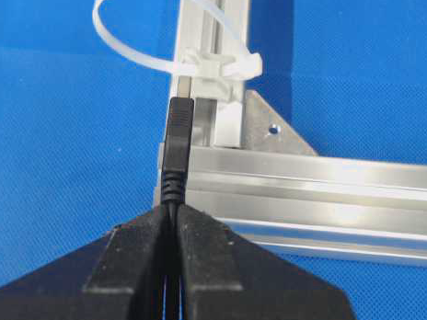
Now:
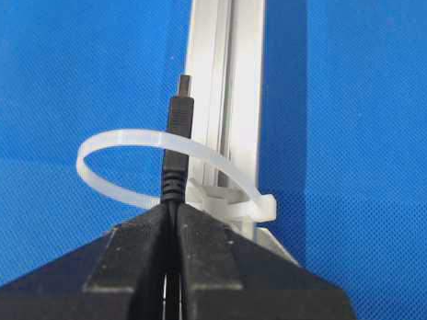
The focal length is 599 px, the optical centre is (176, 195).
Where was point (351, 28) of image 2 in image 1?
out of view
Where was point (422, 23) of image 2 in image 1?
out of view
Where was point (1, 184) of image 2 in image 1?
[25, 68]
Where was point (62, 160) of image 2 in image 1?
[77, 48]
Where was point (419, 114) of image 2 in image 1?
[394, 12]
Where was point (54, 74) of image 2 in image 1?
out of view
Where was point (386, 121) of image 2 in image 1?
[365, 18]
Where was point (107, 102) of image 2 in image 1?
[117, 2]
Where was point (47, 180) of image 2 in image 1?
[65, 65]
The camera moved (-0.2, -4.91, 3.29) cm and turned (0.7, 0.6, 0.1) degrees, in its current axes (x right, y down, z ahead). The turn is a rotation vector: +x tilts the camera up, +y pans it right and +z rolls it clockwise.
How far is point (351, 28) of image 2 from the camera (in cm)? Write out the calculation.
In image 1: out of view, so can't triangulate
Depth by eye ≈ 27.1 cm
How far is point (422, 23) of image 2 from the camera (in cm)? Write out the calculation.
In image 1: out of view, so can't triangulate
Depth by eye ≈ 27.3 cm
